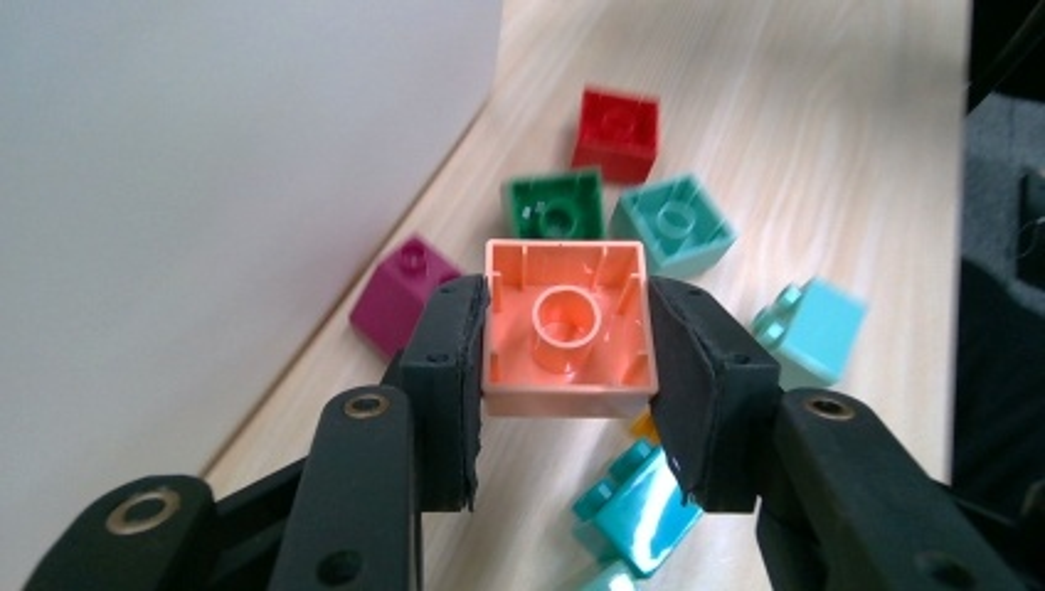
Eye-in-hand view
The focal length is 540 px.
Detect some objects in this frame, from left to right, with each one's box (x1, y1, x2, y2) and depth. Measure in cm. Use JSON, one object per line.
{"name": "magenta toy brick", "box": [350, 236, 461, 357], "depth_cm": 16.5}
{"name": "teal toy brick", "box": [503, 170, 606, 239], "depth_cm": 18.4}
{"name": "teal toy brick", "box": [572, 438, 702, 579], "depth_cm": 13.4}
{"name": "red toy brick", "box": [572, 89, 658, 185], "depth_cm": 21.3}
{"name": "teal toy brick", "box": [611, 175, 737, 278], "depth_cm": 19.1}
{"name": "teal toy brick", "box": [752, 278, 865, 389], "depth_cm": 16.5}

